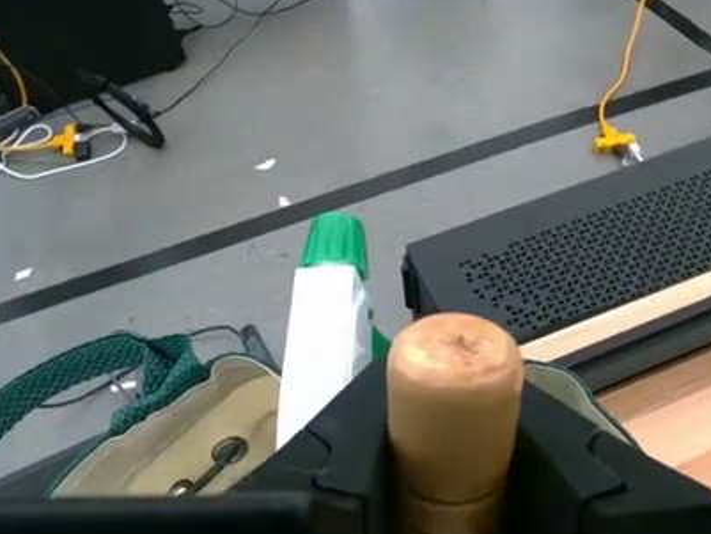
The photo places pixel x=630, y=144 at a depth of 1.6 m.
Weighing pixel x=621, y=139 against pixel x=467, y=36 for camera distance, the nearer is pixel x=621, y=139.
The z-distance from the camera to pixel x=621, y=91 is 1.8 m.
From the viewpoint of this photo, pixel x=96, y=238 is 1.7 m away.
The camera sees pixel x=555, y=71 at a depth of 1.9 m.
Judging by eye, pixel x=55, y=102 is 2.0 m from the camera.
